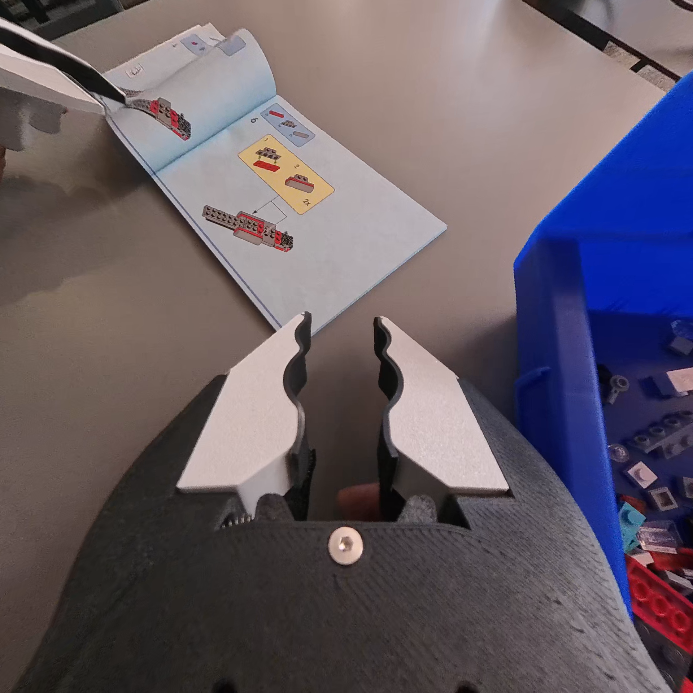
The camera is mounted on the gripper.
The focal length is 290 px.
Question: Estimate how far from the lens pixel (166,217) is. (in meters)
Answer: The camera is 0.218 meters from pixel (166,217).

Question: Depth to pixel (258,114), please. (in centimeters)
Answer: Its depth is about 24.3 centimeters.

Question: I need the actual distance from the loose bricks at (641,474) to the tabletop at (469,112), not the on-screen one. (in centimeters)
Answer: My estimate is 25.3 centimeters.

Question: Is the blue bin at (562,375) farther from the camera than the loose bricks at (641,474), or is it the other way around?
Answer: The loose bricks, it's more distant.

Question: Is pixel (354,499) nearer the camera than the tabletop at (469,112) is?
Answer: Yes

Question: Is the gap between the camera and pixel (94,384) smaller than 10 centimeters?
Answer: No

